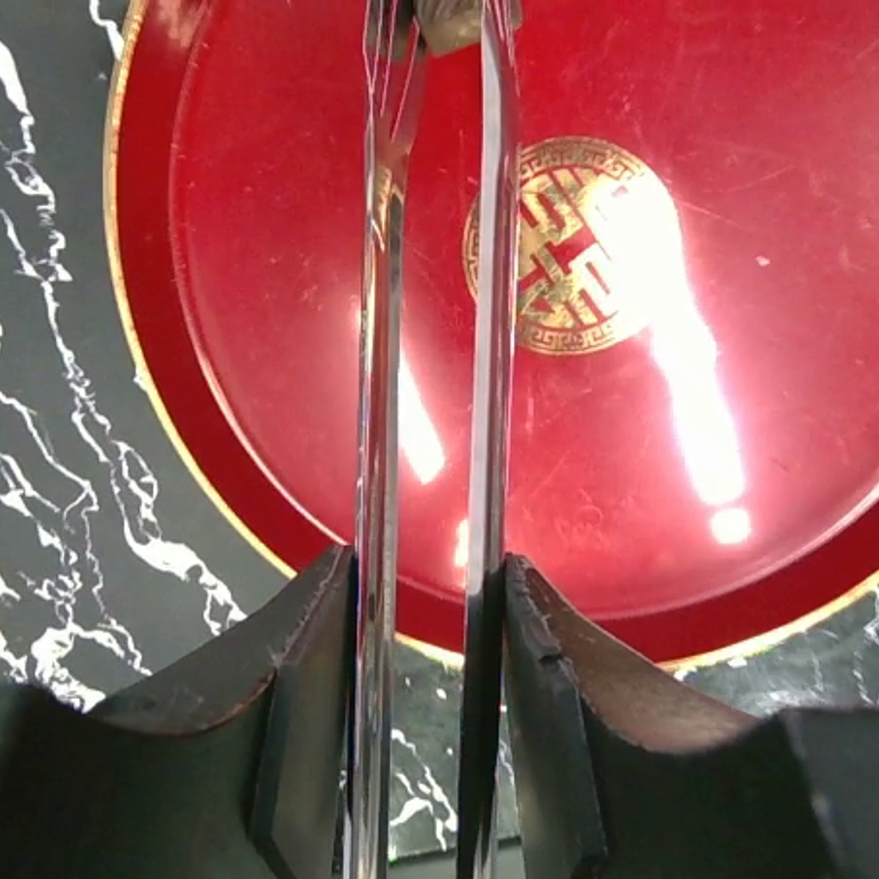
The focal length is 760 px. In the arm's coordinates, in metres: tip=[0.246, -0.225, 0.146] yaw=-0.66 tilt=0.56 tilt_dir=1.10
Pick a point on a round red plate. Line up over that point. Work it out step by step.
Round red plate: at (788, 334)
Going straight down, the gripper lands at: (477, 412)
Offset right in the picture ≈ 0.103 m
Offset up in the picture ≈ 0.032 m
Picture right, in the arm's axes = (cos(yaw), sin(yaw)) = (cos(-0.66), sin(-0.66)) = (0.790, -0.613)
Picture up, in the arm's axes = (-sin(yaw), cos(yaw)) = (0.613, 0.790)
Move = offset right * picture right + offset up * picture up = 0.103 * (0.790, -0.613) + 0.032 * (0.613, 0.790) = (0.101, -0.038) m
Goal = tip + move = (0.246, -0.225) + (0.101, -0.038) = (0.347, -0.263) m
Length of the move = sqrt(0.101^2 + (-0.038)^2) = 0.108 m
Lined up before the move (within 0.02 m)? 0.108 >= 0.02, so no
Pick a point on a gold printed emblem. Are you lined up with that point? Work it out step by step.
Gold printed emblem: at (573, 175)
Going straight down, the gripper lands at: (477, 412)
Offset right in the picture ≈ 0.029 m
Offset up in the picture ≈ 0.081 m
Picture right, in the arm's axes = (cos(yaw), sin(yaw)) = (cos(-0.66), sin(-0.66)) = (0.790, -0.613)
Picture up, in the arm's axes = (-sin(yaw), cos(yaw)) = (0.613, 0.790)
Move = offset right * picture right + offset up * picture up = 0.029 * (0.790, -0.613) + 0.081 * (0.613, 0.790) = (0.073, 0.046) m
Goal = tip + move = (0.246, -0.225) + (0.073, 0.046) = (0.319, -0.179) m
Length of the move = sqrt(0.073^2 + 0.046^2) = 0.086 m
Lined up (within 0.02 m)? 0.086 >= 0.02, so no
